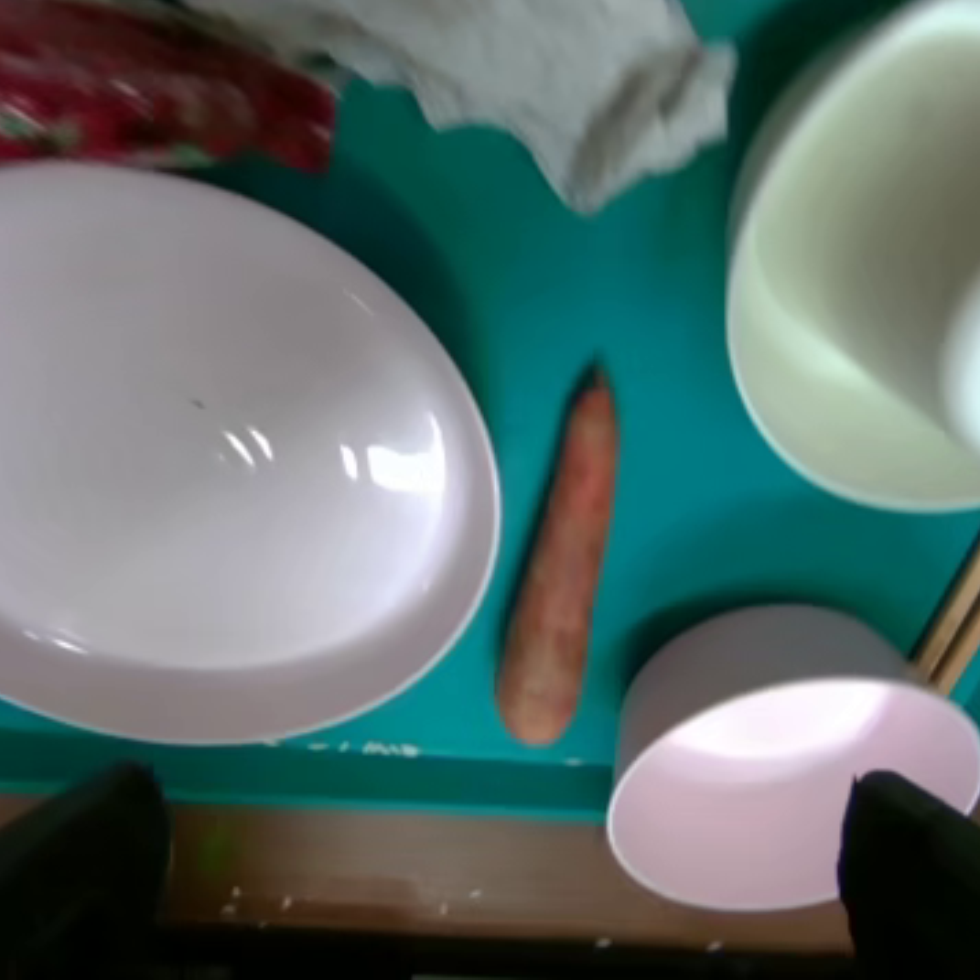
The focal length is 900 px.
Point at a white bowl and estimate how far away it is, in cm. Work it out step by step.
Location: (849, 715)
Opposite edges: (619, 856), (907, 669)
Apparent size = √((907 - 619)² + (856 - 669)²) = 343 px
Physical size ≈ 11.3 cm
Depth = focal length · physical size / apparent size = 900 · 11.3 / 343 = 29.7 cm
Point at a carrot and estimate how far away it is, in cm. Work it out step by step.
Location: (555, 597)
Opposite edges: (534, 550), (599, 563)
Apparent size = √((599 - 534)² + (563 - 550)²) = 66 px
Physical size ≈ 1.9 cm
Depth = focal length · physical size / apparent size = 900 · 1.9 / 66 = 25.9 cm
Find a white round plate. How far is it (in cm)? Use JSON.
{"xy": [135, 454], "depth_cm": 24.8}
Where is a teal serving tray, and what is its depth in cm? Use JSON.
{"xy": [544, 289], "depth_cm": 23.1}
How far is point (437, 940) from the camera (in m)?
0.414
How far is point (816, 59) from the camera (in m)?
0.184
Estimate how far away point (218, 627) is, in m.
0.286
